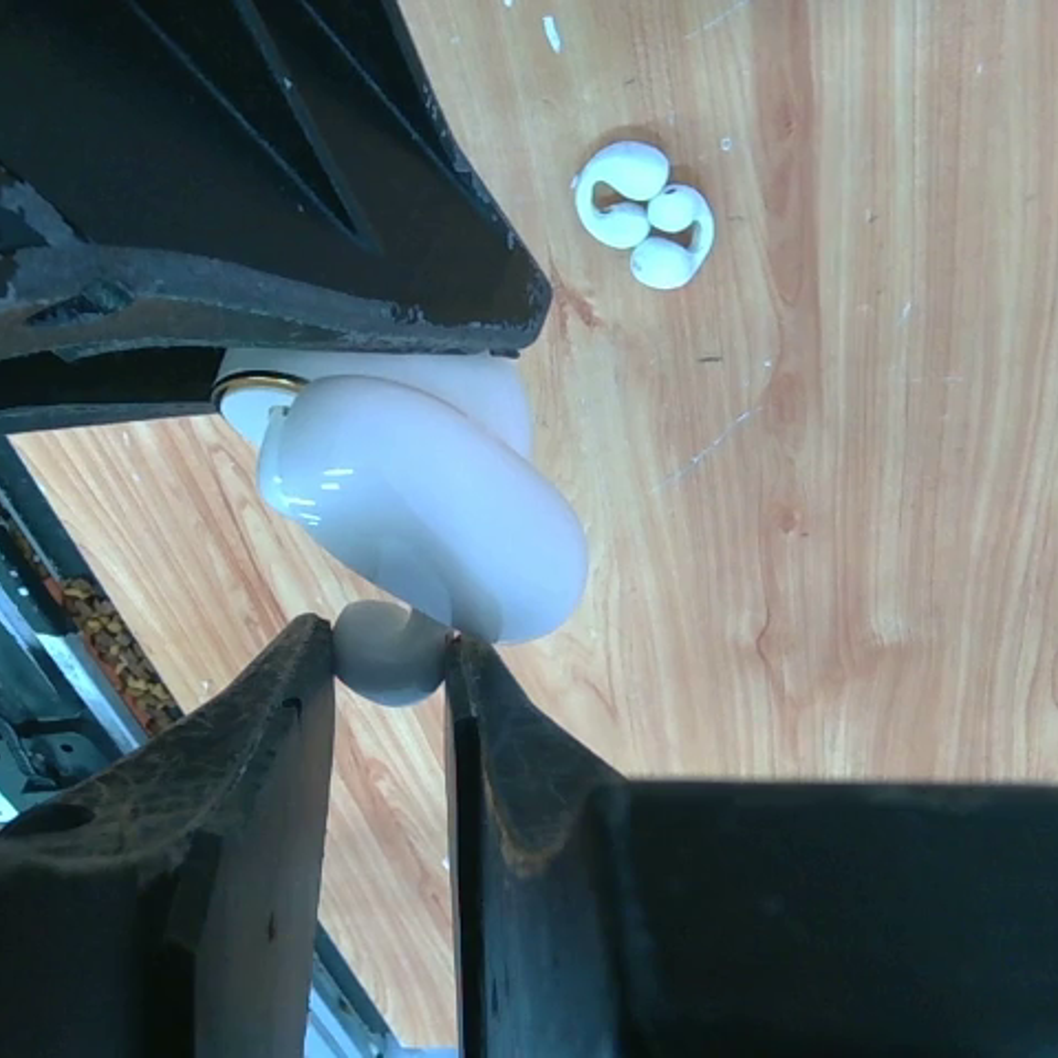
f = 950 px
* **the white earbud located at (627, 166) size along longest axis:** 2.7 cm
* **breadth of the white earbud located at (627, 166):** 1.9 cm
* **the white earbud located at (627, 166) distance to camera:** 24.7 cm
